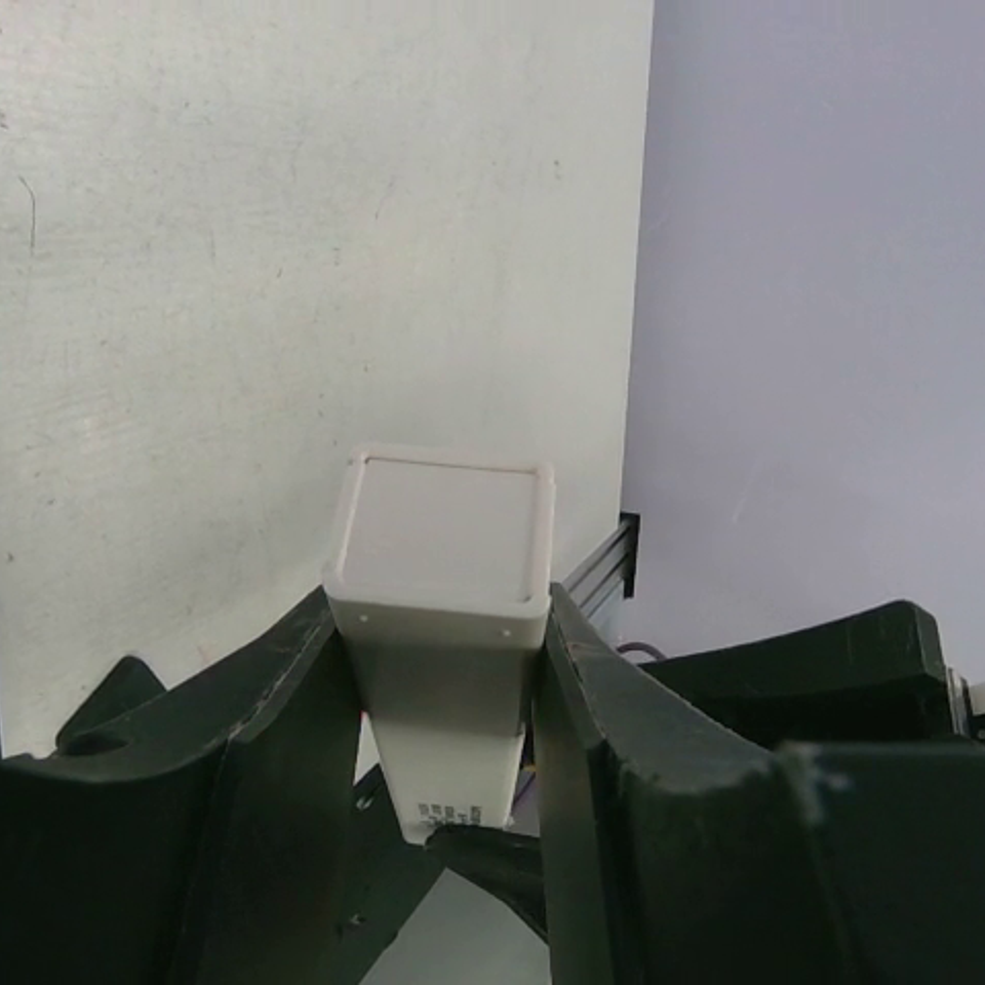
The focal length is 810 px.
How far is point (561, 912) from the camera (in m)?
0.09
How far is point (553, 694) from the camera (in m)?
0.10
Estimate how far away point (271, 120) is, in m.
0.30
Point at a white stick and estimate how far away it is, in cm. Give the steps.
Location: (438, 616)
Opposite edges: (344, 638), (532, 658)
Size in the image = √((532 - 344)² + (658 - 638)²) = 189 px
True size ≈ 2.6 cm
Distance = focal length · true size / size in the image = 810 · 2.6 / 189 = 11.1 cm
